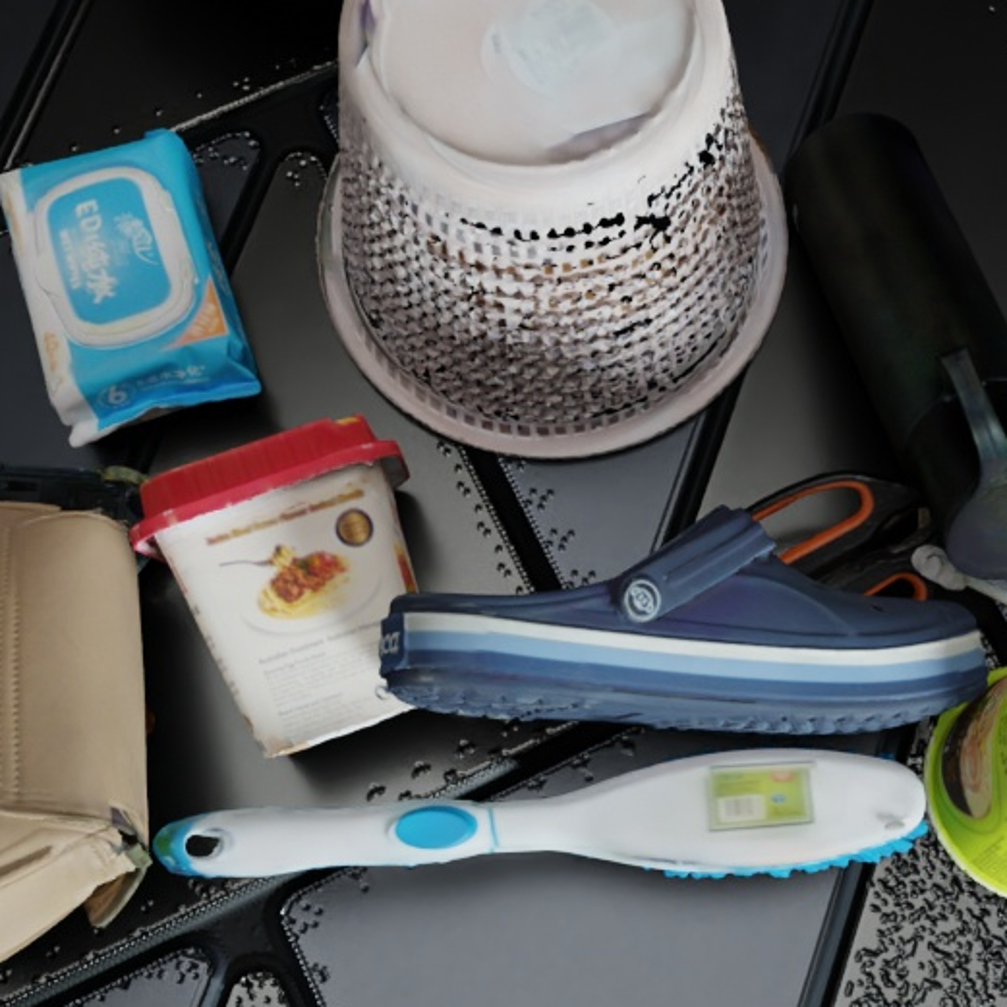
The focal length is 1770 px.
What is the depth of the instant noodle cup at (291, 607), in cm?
76.5
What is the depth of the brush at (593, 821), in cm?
74.1
